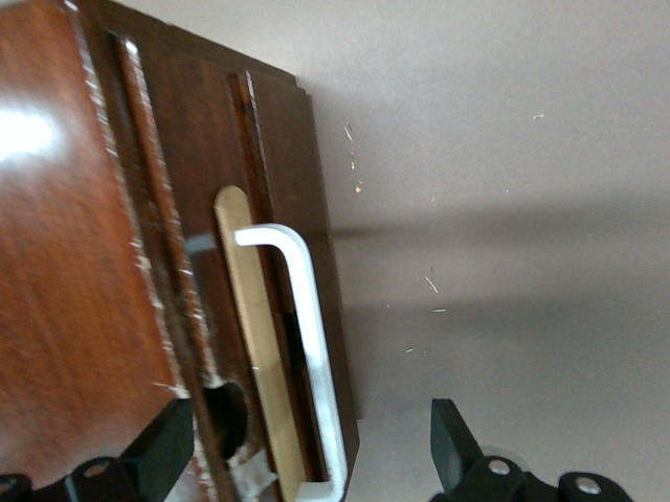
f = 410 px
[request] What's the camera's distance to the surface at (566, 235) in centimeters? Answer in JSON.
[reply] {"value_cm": 30.5}
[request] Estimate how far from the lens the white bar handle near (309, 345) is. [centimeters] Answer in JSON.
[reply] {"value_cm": 20.2}
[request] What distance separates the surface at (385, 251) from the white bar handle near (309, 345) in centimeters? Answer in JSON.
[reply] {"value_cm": 15.8}
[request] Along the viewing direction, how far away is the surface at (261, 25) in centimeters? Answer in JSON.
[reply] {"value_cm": 31.3}
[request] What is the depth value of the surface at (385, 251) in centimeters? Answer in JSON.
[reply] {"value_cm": 34.2}
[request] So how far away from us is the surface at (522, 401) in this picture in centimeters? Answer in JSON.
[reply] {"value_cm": 35.2}
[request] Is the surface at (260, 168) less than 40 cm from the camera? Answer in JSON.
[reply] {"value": true}
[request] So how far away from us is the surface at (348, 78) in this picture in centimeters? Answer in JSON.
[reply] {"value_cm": 30.9}
